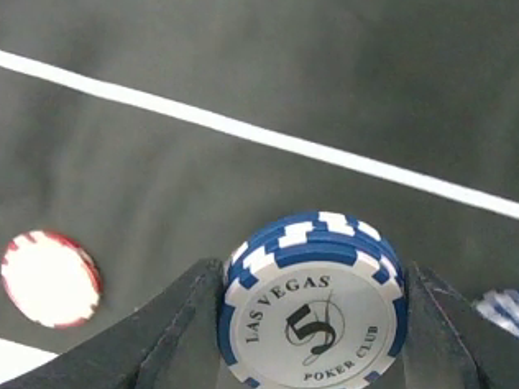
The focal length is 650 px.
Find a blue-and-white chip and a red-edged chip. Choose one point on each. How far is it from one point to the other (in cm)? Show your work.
Blue-and-white chip: at (314, 314), depth ≈ 13.3 cm
Red-edged chip: at (51, 278), depth ≈ 27.6 cm
Difference in the image plane ≈ 11.6 cm
Depth difference = 27.6 − 13.3 = 14.3 cm
Distance = √(difference in the image plane² + depth difference²) = √(11.6² + 14.3²) = 18.4 cm
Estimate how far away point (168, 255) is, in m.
0.28
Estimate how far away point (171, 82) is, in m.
0.25
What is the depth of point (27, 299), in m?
0.28
